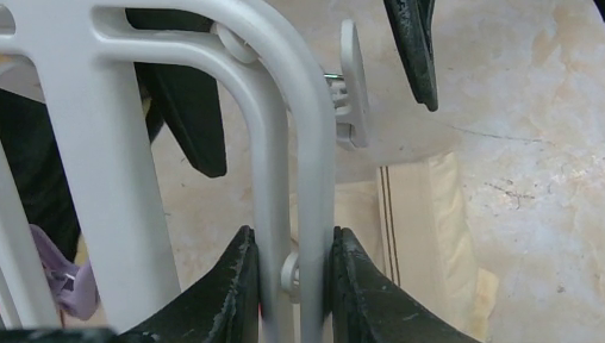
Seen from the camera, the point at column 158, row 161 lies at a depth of 45.5 cm.
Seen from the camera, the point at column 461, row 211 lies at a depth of 34.3 cm.
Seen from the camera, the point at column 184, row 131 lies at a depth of 15.0 cm.
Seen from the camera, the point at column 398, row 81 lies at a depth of 39.7 cm.
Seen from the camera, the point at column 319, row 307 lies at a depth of 13.1 cm.
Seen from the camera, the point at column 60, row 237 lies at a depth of 44.5 cm.
